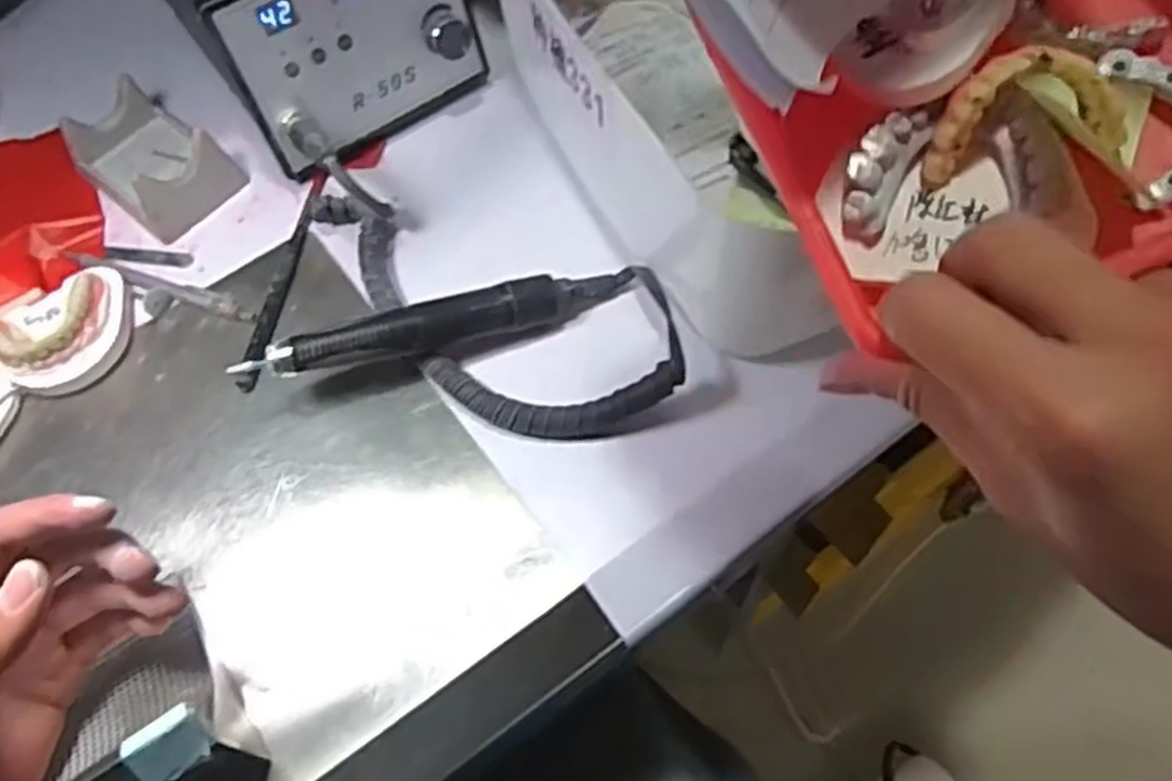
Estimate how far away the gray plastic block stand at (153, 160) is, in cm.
52.8
